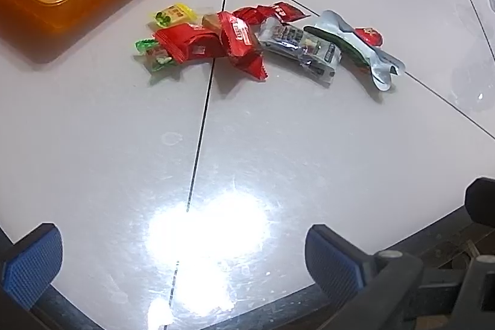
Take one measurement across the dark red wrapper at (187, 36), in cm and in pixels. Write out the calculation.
True span ≈ 3.6 cm
Opposite edges: (186, 23), (191, 59)
Apparent span = sqrt((191 - 186)^2 + (59 - 23)^2) = 36 px
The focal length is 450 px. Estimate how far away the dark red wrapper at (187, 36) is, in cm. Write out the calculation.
Distance = focal length * true span / apparent span = 450 * 3.6 / 36 = 45.0 cm
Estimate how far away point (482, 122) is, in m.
0.439
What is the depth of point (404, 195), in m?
0.377
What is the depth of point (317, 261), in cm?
13.1
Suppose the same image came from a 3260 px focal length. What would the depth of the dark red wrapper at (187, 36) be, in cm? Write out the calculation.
Distance = focal length * true span / apparent span = 3260 * 3.6 / 36 = 326.0 cm
